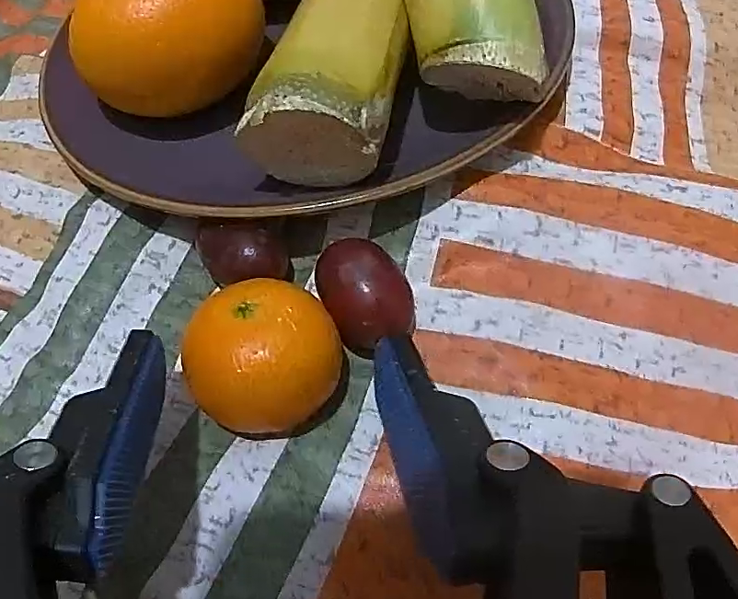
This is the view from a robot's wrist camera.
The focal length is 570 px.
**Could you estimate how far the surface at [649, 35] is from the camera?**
The surface at [649, 35] sits about 16.9 centimeters away.

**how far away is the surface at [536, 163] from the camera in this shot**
Close to 15.3 centimeters.

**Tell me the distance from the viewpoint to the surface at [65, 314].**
About 13.8 centimeters.

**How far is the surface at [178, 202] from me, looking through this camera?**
About 13.5 centimeters.

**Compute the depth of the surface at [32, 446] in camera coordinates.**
Around 7.4 centimeters.

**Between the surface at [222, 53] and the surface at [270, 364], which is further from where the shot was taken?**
The more distant is the surface at [222, 53].

